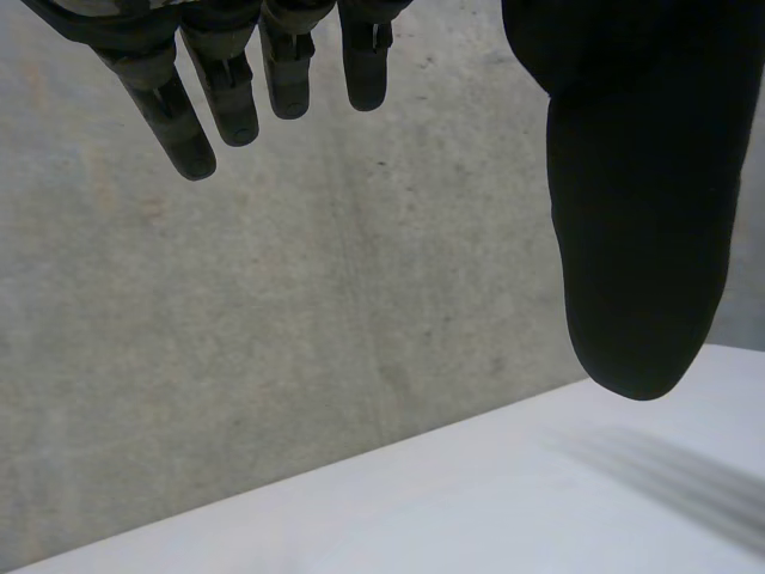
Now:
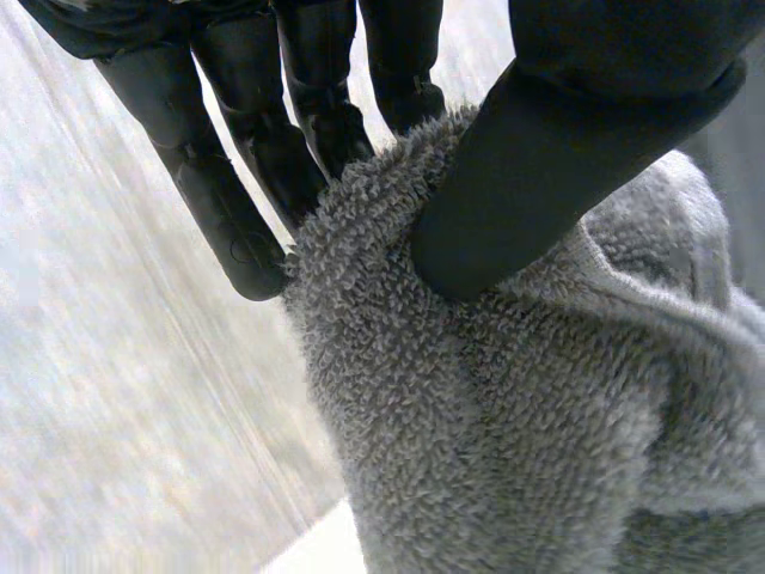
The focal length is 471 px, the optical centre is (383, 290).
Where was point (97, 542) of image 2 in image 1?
[241, 384]
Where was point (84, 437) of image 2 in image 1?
[251, 305]
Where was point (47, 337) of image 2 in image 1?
[246, 221]
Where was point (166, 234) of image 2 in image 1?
[352, 163]
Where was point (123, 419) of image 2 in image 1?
[281, 301]
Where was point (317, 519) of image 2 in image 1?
[398, 435]
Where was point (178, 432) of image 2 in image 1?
[316, 326]
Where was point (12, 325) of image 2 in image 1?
[226, 205]
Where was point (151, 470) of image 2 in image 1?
[289, 347]
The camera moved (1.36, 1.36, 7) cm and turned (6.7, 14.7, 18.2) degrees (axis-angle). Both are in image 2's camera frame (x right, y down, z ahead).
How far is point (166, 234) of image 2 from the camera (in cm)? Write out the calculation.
Match in image 1: (352, 163)
Lens distortion: small
Without the rotation = (352, 163) rotated by (-6.7, -14.7, -18.2) degrees = (198, 250)
Parallax in x = 198 - 166 = 32 px
Pixels from centre = 198 - 383 = -185 px
Depth = (focal length * move right - pixels from centre * move ahead) / parallax = (471 * 1.36 - (-185) * 7) / 32 = (640.56 - (-1295)) / 32 = 1935.56 / 32 = 60.5 cm
